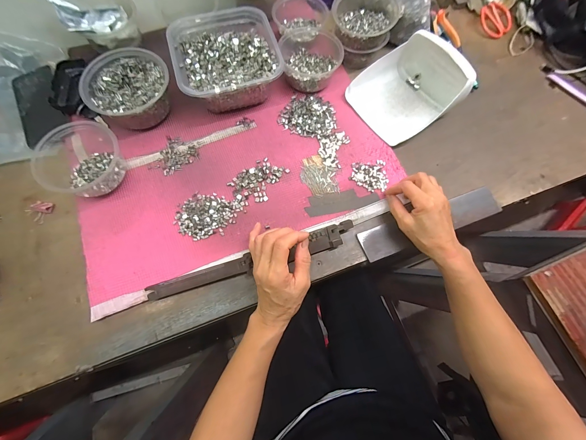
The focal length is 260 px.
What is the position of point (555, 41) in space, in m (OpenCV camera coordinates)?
(0.554, -0.377, 0.555)

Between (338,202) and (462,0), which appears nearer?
(338,202)

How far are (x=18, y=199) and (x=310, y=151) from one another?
1.605ft

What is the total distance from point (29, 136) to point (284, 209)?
467mm

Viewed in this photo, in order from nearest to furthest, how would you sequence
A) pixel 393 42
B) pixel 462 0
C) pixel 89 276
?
pixel 89 276 → pixel 393 42 → pixel 462 0

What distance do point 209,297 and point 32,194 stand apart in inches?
13.93

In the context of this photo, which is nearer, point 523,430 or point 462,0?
point 523,430

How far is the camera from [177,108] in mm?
490

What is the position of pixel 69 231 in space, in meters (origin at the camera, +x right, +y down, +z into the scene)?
(-0.349, 0.019, 0.411)

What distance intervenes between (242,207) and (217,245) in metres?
0.07

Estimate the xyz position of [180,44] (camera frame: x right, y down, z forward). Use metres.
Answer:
(-0.194, -0.301, 0.453)

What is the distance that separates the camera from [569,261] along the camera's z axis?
0.45 meters

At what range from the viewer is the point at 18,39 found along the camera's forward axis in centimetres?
46.9

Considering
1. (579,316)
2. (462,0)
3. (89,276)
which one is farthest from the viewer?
(462,0)

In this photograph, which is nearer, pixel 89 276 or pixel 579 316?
pixel 89 276

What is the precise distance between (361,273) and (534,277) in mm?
284

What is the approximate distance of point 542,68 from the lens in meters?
0.55

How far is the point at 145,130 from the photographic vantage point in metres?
0.46

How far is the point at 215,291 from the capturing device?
0.39 meters

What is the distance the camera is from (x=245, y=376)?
0.34 meters

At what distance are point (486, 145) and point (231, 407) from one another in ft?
1.92

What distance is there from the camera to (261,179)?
1.437 feet

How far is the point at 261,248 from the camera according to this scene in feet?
1.13
